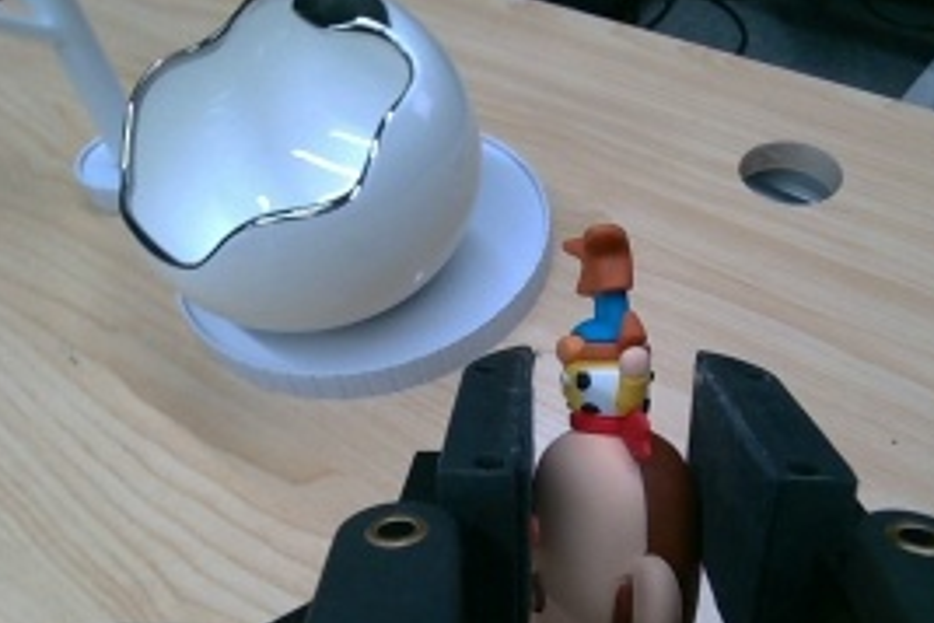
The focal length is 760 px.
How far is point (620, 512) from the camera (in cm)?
9.5
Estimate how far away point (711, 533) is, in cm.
9.8
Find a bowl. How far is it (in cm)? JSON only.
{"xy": [302, 134], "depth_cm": 32.0}
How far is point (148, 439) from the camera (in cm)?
29.5
